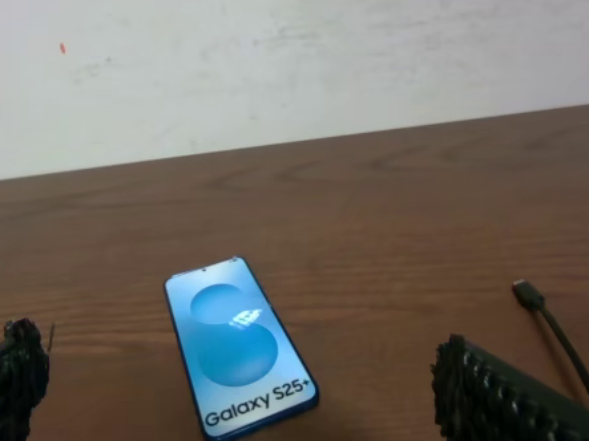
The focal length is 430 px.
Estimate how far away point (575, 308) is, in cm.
30.3
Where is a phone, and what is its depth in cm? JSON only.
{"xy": [253, 383], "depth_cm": 27.2}
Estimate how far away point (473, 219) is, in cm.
40.6
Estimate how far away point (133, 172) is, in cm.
59.3
